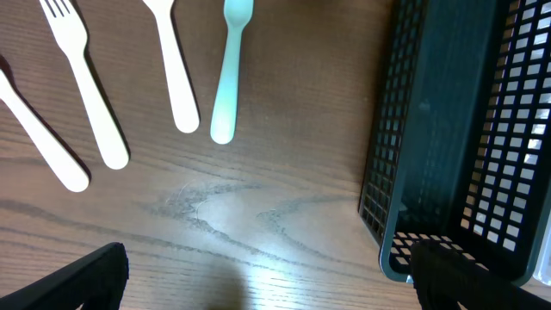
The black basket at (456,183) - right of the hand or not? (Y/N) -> Y
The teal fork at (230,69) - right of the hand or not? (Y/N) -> N
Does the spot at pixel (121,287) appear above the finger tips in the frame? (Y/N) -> N.
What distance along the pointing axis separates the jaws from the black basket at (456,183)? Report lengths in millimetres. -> 179 mm more.
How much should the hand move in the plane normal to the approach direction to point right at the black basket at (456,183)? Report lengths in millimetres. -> Move the gripper 188 mm to the right and 83 mm down.
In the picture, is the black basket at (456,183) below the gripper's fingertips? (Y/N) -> N.
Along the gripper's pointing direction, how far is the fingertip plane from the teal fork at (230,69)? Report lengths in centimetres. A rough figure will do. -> I'd say 19 cm.
